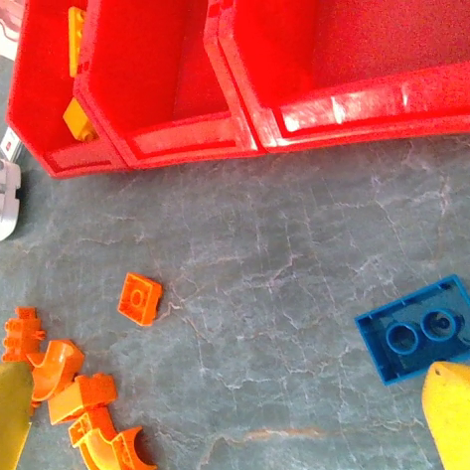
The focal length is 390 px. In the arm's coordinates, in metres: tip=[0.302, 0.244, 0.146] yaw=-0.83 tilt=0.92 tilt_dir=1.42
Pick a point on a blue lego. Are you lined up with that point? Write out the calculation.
Blue lego: pixel (432, 325)
Where the gripper would land if lowered straight down: (379, 352)
Offset right in the picture ≈ 0.022 m
Offset up in the picture ≈ 0.012 m
Picture right, in the arm's axes = (cos(yaw), sin(yaw)) = (cos(-0.83), sin(-0.83)) = (0.675, -0.738)
Picture up, in the arm's axes = (-sin(yaw), cos(yaw)) = (0.738, 0.675)
Move = offset right × picture right + offset up × picture up = 0.022 × (0.675, -0.738) + 0.012 × (0.738, 0.675) = (0.024, -0.008) m
Target = tip + move = (0.302, 0.244) + (0.024, -0.008) = (0.326, 0.236) m
Length of the move = √(0.024² + (-0.008)²) = 0.025 m
Lined up (within 0.02 m)? 0.025 ≥ 0.02, so no
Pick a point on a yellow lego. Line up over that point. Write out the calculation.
Yellow lego: pixel (75, 116)
Where the gripper would land if lowered straight down: (379, 352)
Offset right in the picture ≈ -0.245 m
Offset up in the picture ≈ 0.194 m
Picture right, in the arm's axes = (cos(yaw), sin(yaw)) = (cos(-0.83), sin(-0.83)) = (0.675, -0.738)
Picture up, in the arm's axes = (-sin(yaw), cos(yaw)) = (0.738, 0.675)
Move = offset right × picture right + offset up × picture up = -0.245 × (0.675, -0.738) + 0.194 × (0.738, 0.675) = (-0.022, 0.312) m
Target = tip + move = (0.302, 0.244) + (-0.022, 0.312) = (0.280, 0.556) m
Length of the move = √((-0.022)² + 0.312²) = 0.313 m
Lined up already (within 0.02 m)? 0.313 ≥ 0.02, so no
